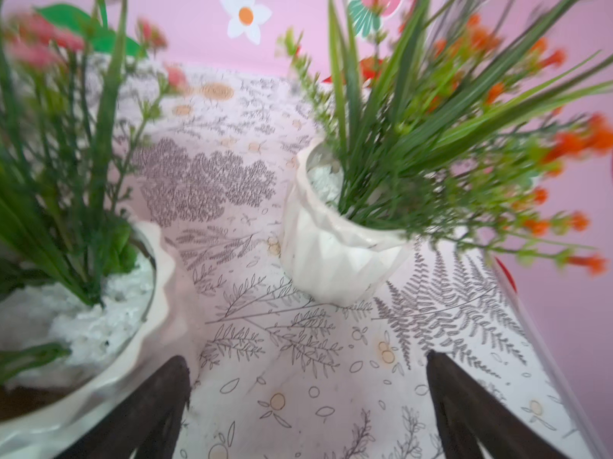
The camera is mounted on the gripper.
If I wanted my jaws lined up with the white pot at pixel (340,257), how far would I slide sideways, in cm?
Roughly 1.8 centimetres to the right for the white pot at pixel (340,257).

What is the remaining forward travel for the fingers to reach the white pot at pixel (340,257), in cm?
Close to 6.0 centimetres.

